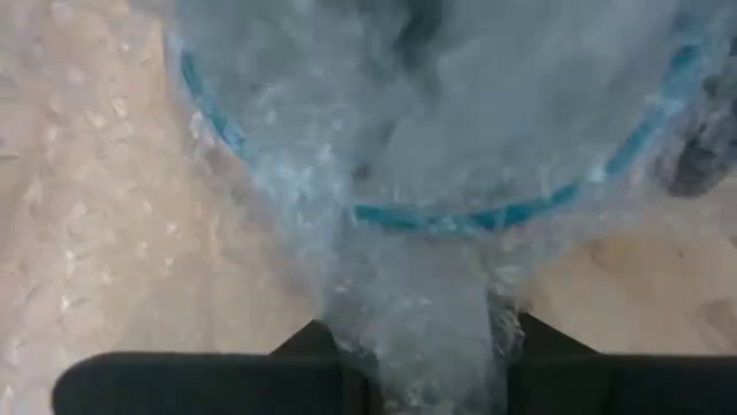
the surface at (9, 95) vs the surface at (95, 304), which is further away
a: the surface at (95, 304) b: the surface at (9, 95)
b
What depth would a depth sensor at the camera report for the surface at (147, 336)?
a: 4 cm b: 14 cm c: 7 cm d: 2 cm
b
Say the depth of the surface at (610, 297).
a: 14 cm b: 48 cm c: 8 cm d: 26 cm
a
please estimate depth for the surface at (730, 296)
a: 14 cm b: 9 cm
a
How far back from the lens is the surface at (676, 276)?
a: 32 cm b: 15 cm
b
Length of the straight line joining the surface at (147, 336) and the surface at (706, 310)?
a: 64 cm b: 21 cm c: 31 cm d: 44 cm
b
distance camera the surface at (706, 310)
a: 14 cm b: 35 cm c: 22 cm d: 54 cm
a
